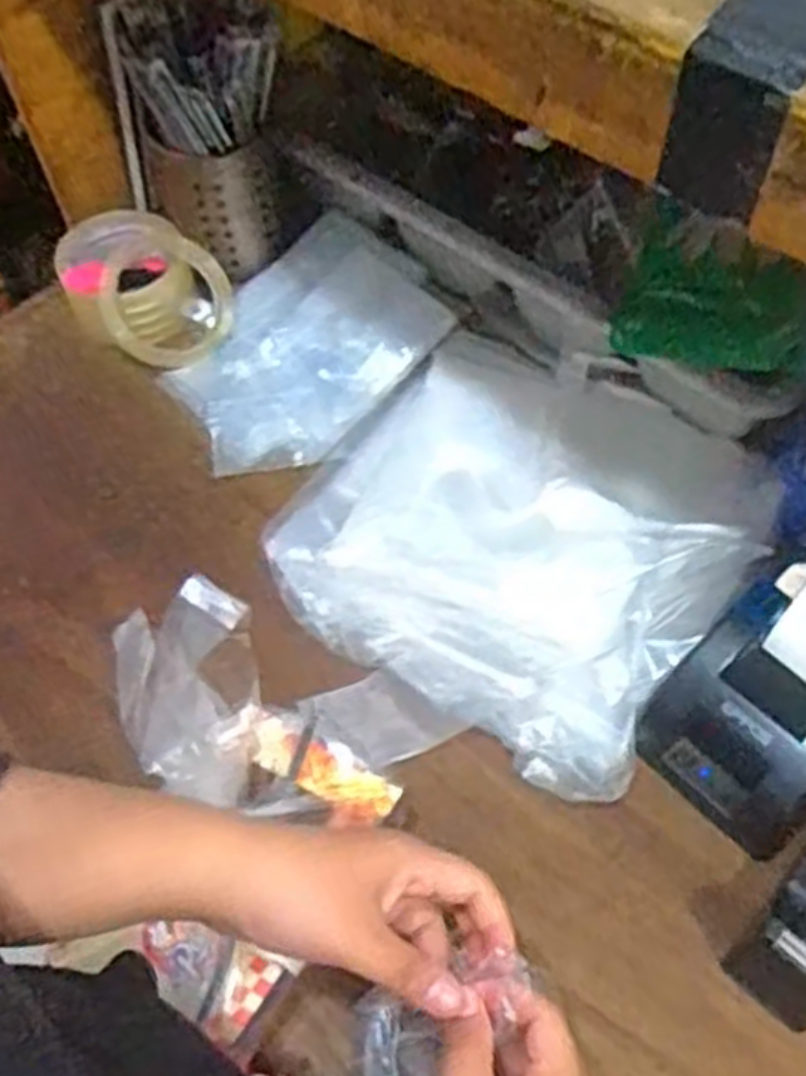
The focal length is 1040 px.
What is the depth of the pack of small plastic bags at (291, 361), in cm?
82.8
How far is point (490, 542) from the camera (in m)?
0.713
